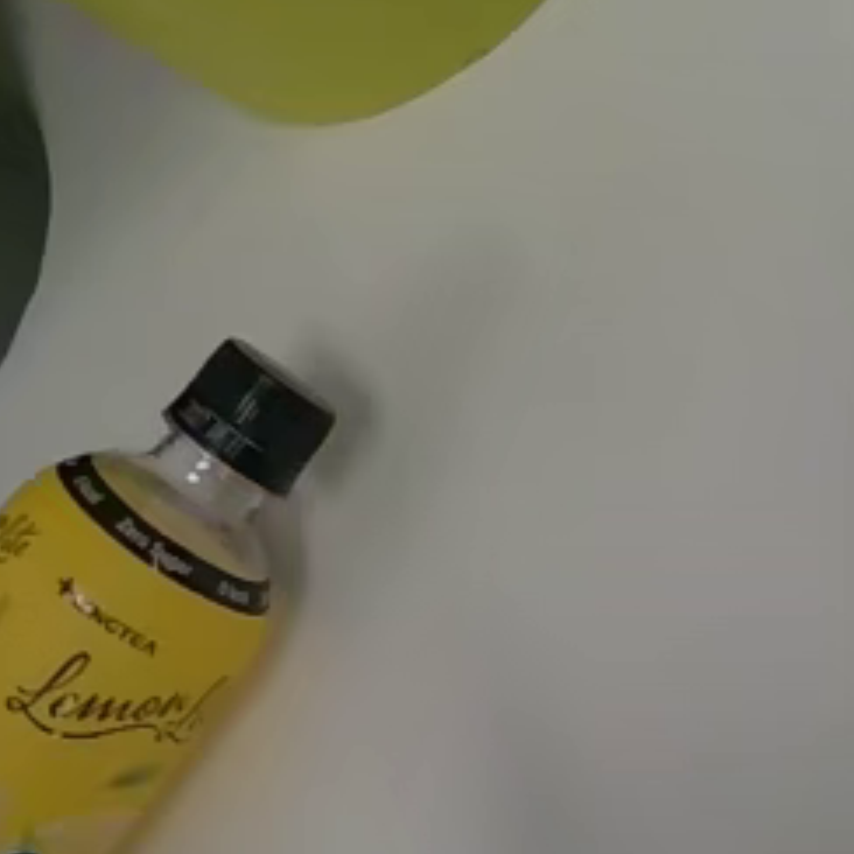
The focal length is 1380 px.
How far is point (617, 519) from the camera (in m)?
0.282
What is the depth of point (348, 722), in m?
0.299
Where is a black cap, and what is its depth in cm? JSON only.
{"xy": [232, 404], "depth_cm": 28.8}
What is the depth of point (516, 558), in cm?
29.2
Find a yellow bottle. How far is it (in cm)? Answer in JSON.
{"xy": [92, 638], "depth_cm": 27.1}
